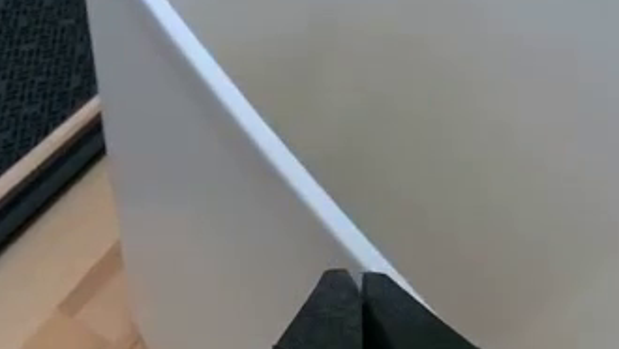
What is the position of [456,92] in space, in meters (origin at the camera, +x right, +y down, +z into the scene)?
(0.069, -0.038, 0.287)

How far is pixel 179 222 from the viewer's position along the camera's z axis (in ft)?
0.672

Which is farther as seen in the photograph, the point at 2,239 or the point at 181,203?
the point at 2,239

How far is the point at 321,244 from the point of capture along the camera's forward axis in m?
0.120

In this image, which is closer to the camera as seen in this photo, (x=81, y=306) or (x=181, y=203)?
(x=181, y=203)

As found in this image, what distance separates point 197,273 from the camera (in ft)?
0.694

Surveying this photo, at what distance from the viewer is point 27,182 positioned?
16.69 inches

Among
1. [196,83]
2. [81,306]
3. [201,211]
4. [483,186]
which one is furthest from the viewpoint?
[81,306]

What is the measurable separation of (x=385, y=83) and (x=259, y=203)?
0.621 feet

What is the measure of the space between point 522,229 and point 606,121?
0.065m

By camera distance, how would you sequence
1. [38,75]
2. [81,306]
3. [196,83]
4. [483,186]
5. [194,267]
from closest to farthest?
[196,83]
[194,267]
[483,186]
[81,306]
[38,75]

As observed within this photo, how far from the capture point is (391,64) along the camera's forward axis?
308 mm

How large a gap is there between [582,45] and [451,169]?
90mm

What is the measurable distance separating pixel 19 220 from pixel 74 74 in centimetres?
47.2

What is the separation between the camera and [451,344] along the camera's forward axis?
0.246ft

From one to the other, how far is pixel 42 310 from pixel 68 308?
0.016 m

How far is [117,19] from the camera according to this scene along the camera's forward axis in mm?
170

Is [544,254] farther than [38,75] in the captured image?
No

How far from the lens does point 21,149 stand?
74.2 cm

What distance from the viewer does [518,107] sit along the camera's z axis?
0.266 meters

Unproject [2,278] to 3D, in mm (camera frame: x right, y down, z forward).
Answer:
(-197, 67, 386)

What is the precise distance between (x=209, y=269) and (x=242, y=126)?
0.266 feet

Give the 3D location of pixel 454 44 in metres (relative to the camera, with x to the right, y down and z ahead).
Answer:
(0.067, -0.060, 0.280)
